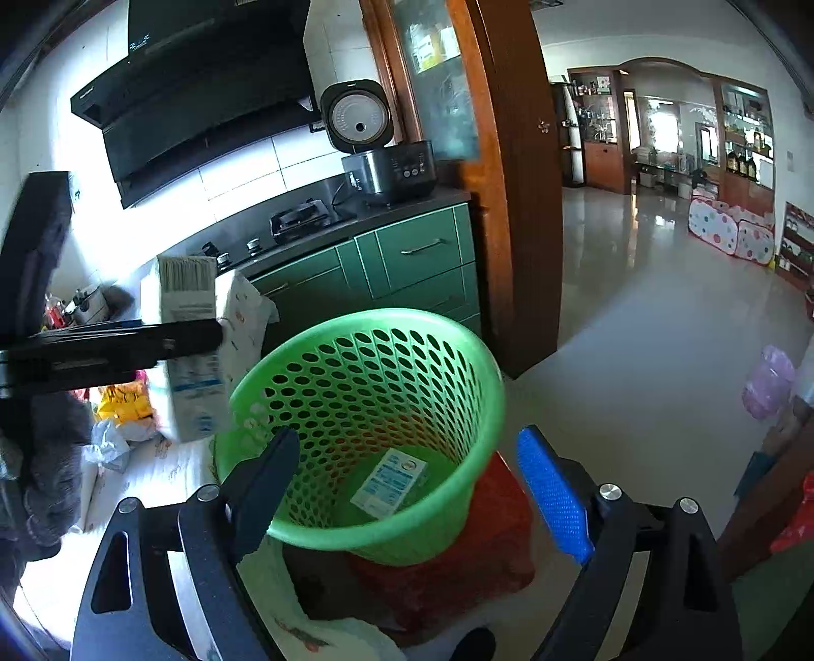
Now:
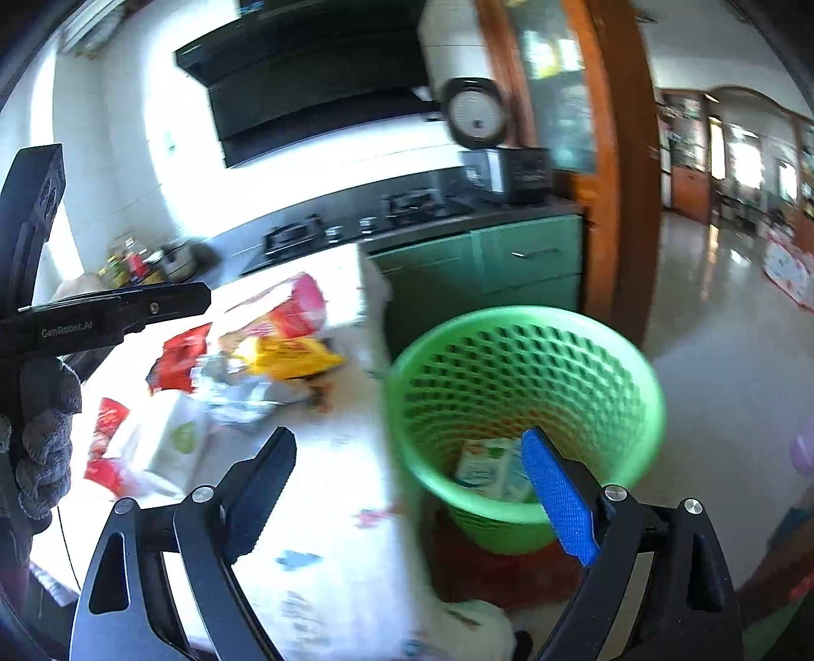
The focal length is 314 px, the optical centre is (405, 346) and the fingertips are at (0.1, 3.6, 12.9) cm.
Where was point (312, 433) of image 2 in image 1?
[157, 467]
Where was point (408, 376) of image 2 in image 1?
[247, 401]
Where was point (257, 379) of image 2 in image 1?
[105, 423]
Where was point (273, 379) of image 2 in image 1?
[118, 422]
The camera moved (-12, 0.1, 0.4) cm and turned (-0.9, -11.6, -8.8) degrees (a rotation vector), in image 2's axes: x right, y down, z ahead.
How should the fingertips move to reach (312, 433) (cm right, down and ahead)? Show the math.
Match in image 1: (157, 467)
Lens distortion: too large to triangulate
Estimated depth ≈ 25.3 cm
Right of the camera ≈ -8.0 cm
Down from the camera ≈ 7.5 cm
Offset = (right, down, depth) - fingertips = (-8.0, 7.5, 25.3) - (0.1, 3.6, 12.9) = (-8.1, 3.9, 12.4) cm
Between the fingers? no
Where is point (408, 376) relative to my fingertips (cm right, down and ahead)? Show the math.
Match in image 1: (247, 401)
Lens distortion: too large to triangulate
Estimated depth ≈ 33.1 cm
Right of the camera = (x - centre x) · depth / focal length = (408 - 405) · 33.1 / 314 = 0.3 cm
Down from the camera = (y - centre y) · depth / focal length = (376 - 346) · 33.1 / 314 = 3.2 cm
Offset = (right, down, depth) - fingertips = (0.3, 3.2, 33.1) - (0.1, 3.6, 12.9) = (0.2, -0.4, 20.2) cm
Between the fingers? no
